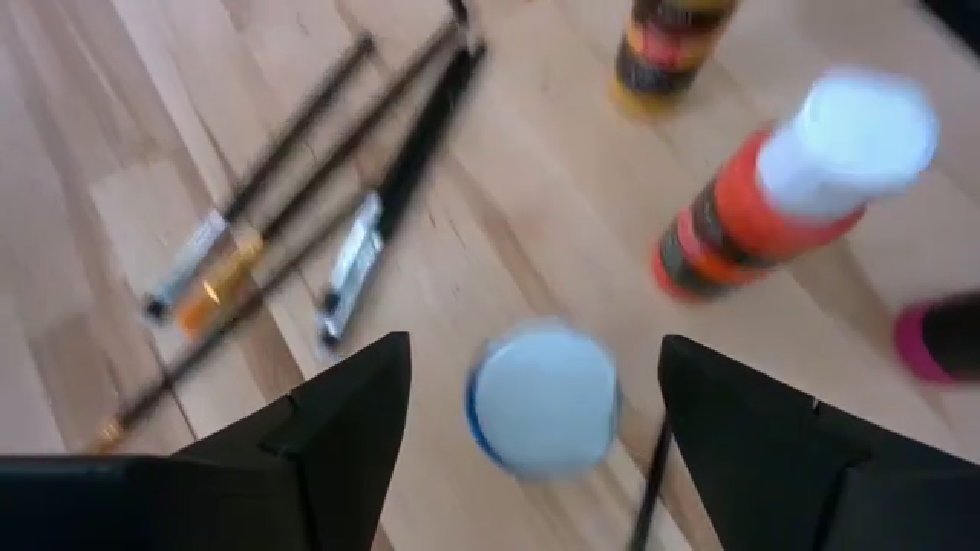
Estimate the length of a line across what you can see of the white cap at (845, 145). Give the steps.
Actual size ~ 2.6 cm
Opposite edges: (801, 108), (900, 191)
Apparent size = sqrt((900 - 801)**2 + (191 - 108)**2) = 129 px
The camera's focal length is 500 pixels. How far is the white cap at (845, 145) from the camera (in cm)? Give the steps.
Distance from the camera = focal length * actual size / apparent size = 500 * 2.6 / 129 = 10.1 cm
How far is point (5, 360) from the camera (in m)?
0.195
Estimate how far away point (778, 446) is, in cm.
6.9
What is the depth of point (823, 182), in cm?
10.6
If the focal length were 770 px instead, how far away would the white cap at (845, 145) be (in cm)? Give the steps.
Distance from the camera = focal length * actual size / apparent size = 770 * 2.6 / 129 = 15.5 cm
